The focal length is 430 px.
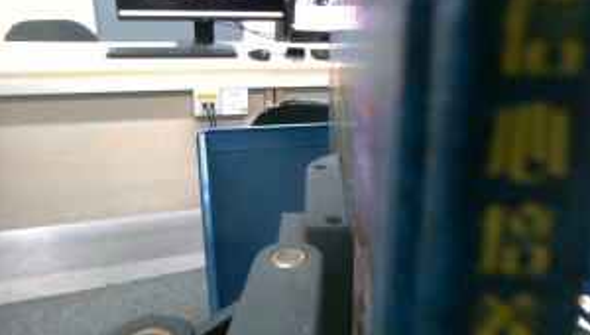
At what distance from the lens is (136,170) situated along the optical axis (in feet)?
4.775

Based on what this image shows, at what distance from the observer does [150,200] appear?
4.984 ft

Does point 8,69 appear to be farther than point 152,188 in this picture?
No

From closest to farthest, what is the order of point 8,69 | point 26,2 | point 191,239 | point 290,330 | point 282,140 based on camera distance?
point 290,330, point 282,140, point 8,69, point 191,239, point 26,2

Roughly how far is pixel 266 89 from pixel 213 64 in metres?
0.200

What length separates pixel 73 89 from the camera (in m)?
1.296

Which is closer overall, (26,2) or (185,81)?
(185,81)

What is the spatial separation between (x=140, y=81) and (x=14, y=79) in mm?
333

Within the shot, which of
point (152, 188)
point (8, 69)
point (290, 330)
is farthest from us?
point (152, 188)

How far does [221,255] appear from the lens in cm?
26.7

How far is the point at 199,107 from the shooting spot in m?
1.416

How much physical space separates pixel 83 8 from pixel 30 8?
35.2 cm

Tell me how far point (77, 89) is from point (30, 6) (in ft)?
8.250

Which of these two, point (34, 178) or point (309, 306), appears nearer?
point (309, 306)

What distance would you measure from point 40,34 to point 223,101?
1.443 m

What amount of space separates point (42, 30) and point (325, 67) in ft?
5.429

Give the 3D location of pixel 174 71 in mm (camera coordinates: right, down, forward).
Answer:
(-381, -303, 1371)

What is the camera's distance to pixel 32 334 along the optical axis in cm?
136.2

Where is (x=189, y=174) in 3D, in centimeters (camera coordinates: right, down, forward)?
(-36.6, 2.4, 151.9)

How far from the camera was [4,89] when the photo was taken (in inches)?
49.13

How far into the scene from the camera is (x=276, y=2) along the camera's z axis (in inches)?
70.41

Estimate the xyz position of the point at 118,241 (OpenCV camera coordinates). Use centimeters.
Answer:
(-73.5, 30.9, 183.2)

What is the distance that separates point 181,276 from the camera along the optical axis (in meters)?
1.636
